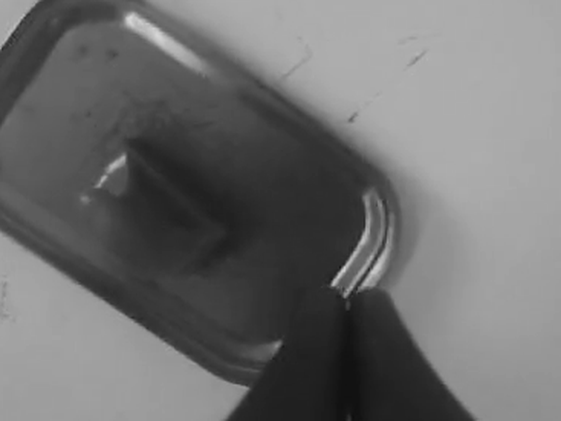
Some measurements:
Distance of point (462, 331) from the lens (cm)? 25 cm.
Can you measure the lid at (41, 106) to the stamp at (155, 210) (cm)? 5 cm.
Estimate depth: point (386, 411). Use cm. 9 cm.
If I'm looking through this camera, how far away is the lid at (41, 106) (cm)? 25 cm.
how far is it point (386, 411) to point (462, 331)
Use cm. 17 cm.
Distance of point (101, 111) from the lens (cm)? 25 cm.
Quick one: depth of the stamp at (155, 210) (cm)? 23 cm.
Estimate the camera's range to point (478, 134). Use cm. 24 cm.
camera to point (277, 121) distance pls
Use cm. 24 cm.
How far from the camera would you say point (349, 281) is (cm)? 25 cm.
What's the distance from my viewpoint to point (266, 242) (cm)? 25 cm.
